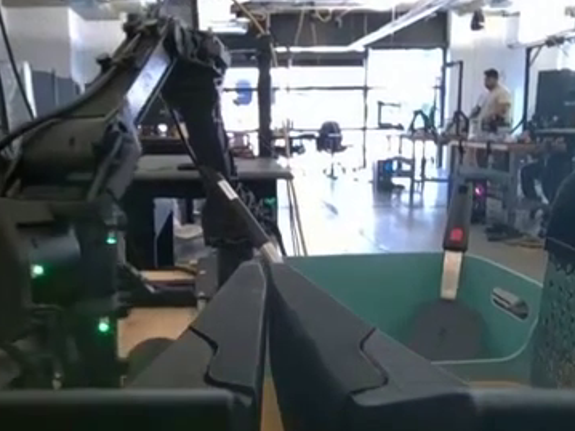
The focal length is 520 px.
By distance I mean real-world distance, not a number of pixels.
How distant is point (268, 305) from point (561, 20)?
20.039ft

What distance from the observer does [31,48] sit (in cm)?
480.8

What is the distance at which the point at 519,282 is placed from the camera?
54.0 cm

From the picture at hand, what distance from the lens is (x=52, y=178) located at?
33.3cm

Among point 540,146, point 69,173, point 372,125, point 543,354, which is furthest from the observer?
point 372,125

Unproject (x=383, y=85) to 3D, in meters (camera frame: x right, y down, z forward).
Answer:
(0.941, -1.300, 5.285)

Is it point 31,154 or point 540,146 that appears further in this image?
point 540,146

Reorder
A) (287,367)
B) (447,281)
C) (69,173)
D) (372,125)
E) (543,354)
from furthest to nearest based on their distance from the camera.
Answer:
(372,125), (447,281), (543,354), (69,173), (287,367)

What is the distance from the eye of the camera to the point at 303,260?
589 mm

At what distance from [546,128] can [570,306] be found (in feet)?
13.549

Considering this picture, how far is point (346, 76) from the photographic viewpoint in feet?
17.086

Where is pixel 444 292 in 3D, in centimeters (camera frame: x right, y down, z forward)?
(17.3, 8.6, 61.1)

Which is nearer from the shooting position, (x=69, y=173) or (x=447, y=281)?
(x=69, y=173)

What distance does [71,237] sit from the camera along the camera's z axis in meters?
0.316

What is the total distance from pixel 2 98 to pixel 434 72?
16.872 feet

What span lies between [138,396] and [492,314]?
579mm

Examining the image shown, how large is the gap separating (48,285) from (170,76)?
0.325m

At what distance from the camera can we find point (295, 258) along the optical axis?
588 mm

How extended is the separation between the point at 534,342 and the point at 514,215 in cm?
407.9

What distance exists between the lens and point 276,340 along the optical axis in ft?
0.296

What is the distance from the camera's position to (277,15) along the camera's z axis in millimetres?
5217

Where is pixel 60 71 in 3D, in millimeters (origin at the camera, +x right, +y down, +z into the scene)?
(-2295, -1455, 4929)

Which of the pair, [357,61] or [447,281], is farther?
[357,61]
